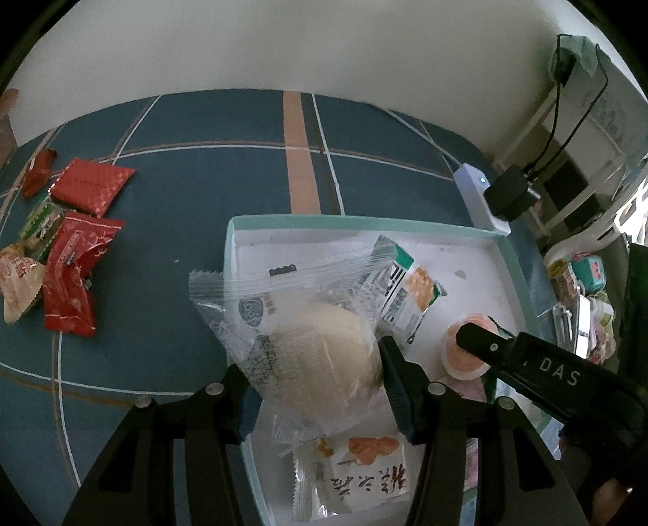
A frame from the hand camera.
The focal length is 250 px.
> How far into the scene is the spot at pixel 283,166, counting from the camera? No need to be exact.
0.22 m
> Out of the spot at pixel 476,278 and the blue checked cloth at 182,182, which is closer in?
The blue checked cloth at 182,182
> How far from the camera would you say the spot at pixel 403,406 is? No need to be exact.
0.08 m
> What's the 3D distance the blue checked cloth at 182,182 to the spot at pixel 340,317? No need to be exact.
0.19 m
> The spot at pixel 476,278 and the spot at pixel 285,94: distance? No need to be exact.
0.35 m
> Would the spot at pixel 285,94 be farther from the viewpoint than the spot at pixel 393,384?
Yes
